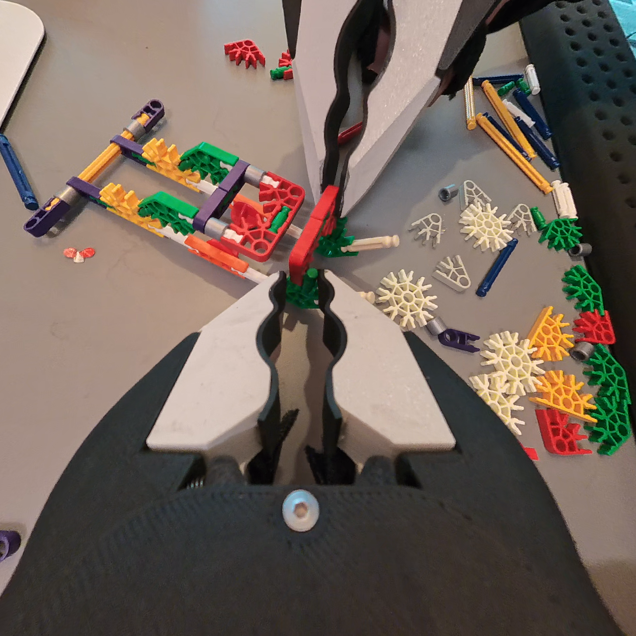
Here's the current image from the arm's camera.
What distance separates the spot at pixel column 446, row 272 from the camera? 20.1 cm.
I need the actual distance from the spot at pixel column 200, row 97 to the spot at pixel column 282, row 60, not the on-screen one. 7.4 cm.
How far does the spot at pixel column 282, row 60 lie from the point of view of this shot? 22.4 cm.
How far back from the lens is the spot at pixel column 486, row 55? 28.2 cm.
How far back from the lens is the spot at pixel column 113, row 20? 21.1 cm.
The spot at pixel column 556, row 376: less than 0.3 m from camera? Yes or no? Yes.
